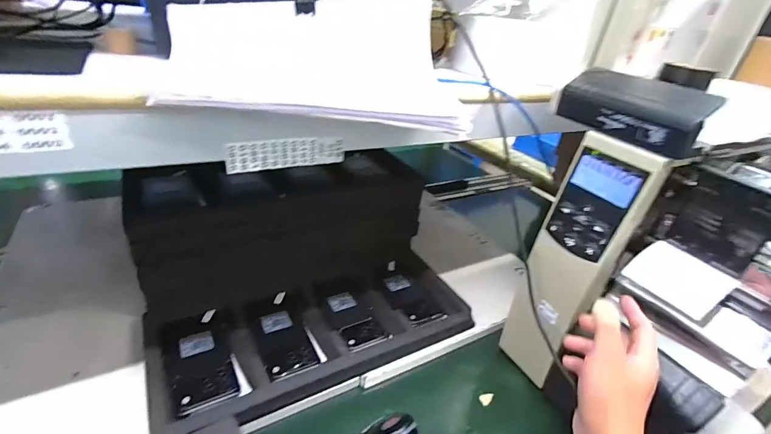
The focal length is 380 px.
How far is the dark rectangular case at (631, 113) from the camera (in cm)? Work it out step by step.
Opposite edges: (565, 84), (702, 129)
Physical size parallel to the image plane: about 16.5 cm
Apparent size = sqrt((702 - 565)^2 + (129 - 84)^2) = 144 px
Distance from the camera = focal length * physical size / apparent size = 380 * 16.5 / 144 = 43.5 cm
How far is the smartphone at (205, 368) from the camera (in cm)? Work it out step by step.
Opposite edges: (182, 321), (205, 405)
Physical size parallel to the image plane: about 12.1 cm
Apparent size = sqrt((205 - 182)^2 + (405 - 321)^2) = 87 px
Distance from the camera = focal length * physical size / apparent size = 380 * 12.1 / 87 = 52.9 cm
